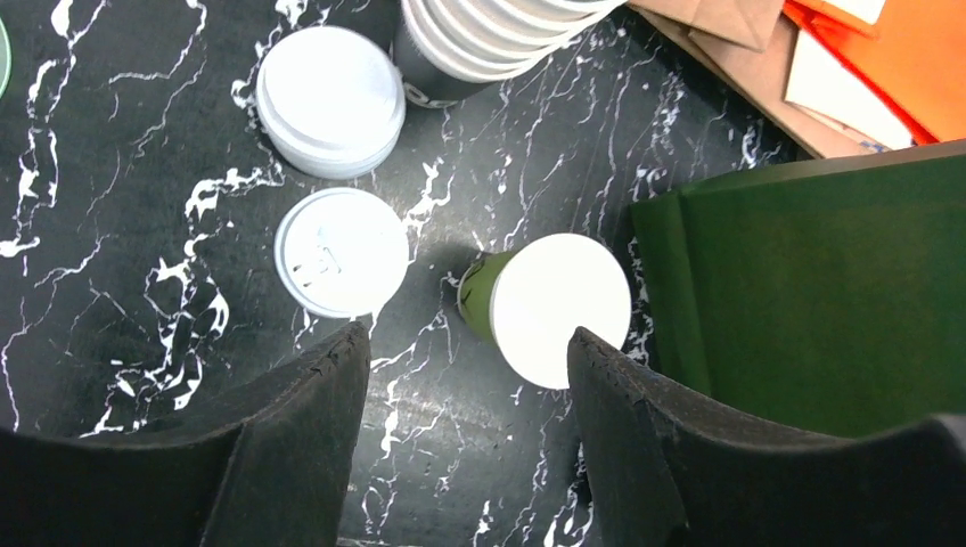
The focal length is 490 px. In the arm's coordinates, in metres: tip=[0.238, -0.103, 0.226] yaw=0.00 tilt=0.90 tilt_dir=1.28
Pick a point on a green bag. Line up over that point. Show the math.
Green bag: pixel (803, 255)
Spot straight below the gripper: (369, 296)
Gap right in the image: about 0.223 m
Gap up in the image: about 0.028 m
Image right, in the arm's axes = (cos(yaw), sin(yaw)) = (cos(0.00), sin(0.00)) = (1.000, 0.000)
Image up, in the arm's axes = (-sin(yaw), cos(yaw)) = (0.000, 1.000)
Move = gap right * image right + gap up * image up = 0.223 * (1.000, 0.000) + 0.028 * (0.000, 1.000) = (0.223, 0.028) m
Target = tip + move = (0.238, -0.103) + (0.223, 0.028) = (0.461, -0.075) m
Distance to move = sqrt(0.223^2 + 0.028^2) = 0.225 m
Lined up already (within 0.02 m)? 0.225 >= 0.02, so no
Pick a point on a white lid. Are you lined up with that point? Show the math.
White lid: pixel (562, 291)
Spot straight below the gripper: (369, 296)
Gap right in the image: about 0.092 m
Gap up in the image: about 0.007 m
Image right, in the arm's axes = (cos(yaw), sin(yaw)) = (cos(0.00), sin(0.00)) = (1.000, 0.000)
Image up, in the arm's axes = (-sin(yaw), cos(yaw)) = (0.000, 1.000)
Move = gap right * image right + gap up * image up = 0.092 * (1.000, 0.000) + 0.007 * (0.000, 1.000) = (0.092, 0.007) m
Target = tip + move = (0.238, -0.103) + (0.092, 0.007) = (0.330, -0.096) m
Distance to move = sqrt(0.092^2 + 0.007^2) = 0.092 m
Lined up (within 0.02 m)? 0.092 >= 0.02, so no
